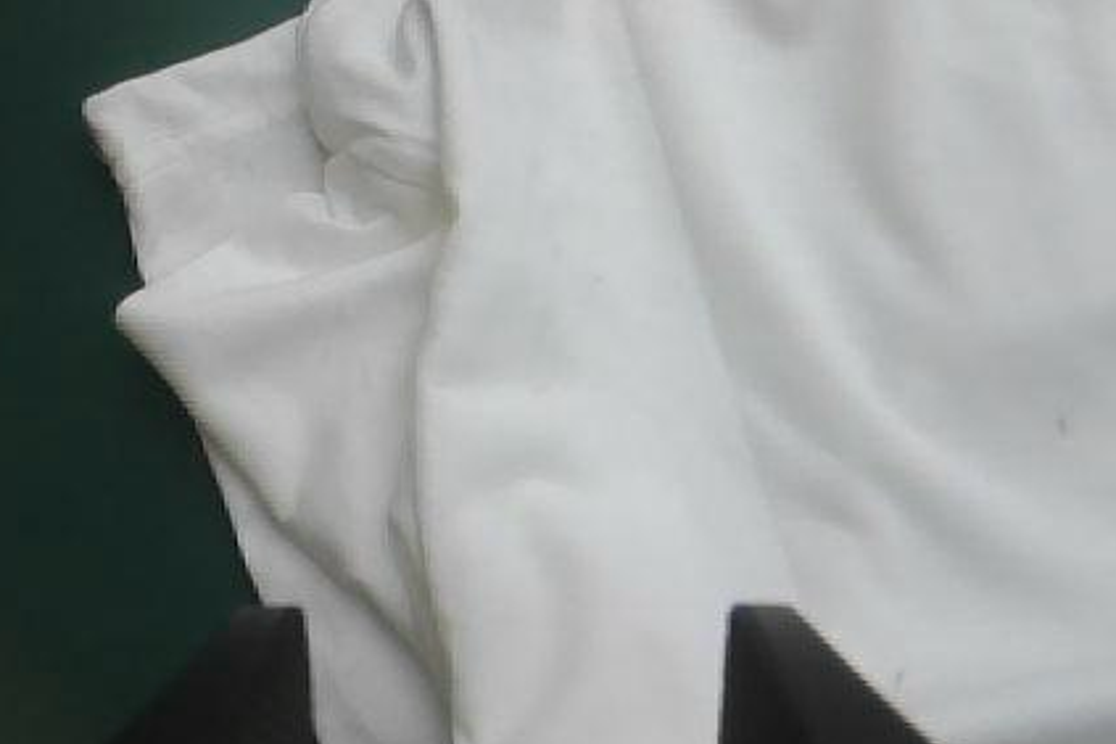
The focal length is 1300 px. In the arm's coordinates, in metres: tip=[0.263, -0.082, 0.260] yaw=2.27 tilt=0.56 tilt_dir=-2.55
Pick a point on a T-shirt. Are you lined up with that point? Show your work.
T-shirt: at (871, 259)
Where the gripper would land: (479, 654)
Offset right in the image ≈ 0.099 m
Offset up in the image ≈ 0.090 m
Image right, in the arm's axes = (cos(yaw), sin(yaw)) = (cos(2.27), sin(2.27)) = (-0.644, 0.765)
Image up, in the arm's axes = (-sin(yaw), cos(yaw)) = (-0.765, -0.644)
Move = offset right × image right + offset up × image up = 0.099 × (-0.644, 0.765) + 0.090 × (-0.765, -0.644) = (-0.133, 0.018) m
Target = tip + move = (0.263, -0.082) + (-0.133, 0.018) = (0.130, -0.064) m
Length of the move = √((-0.133)² + 0.018²) = 0.134 m
Lined up (within 0.02 m)? 0.134 ≥ 0.02, so no
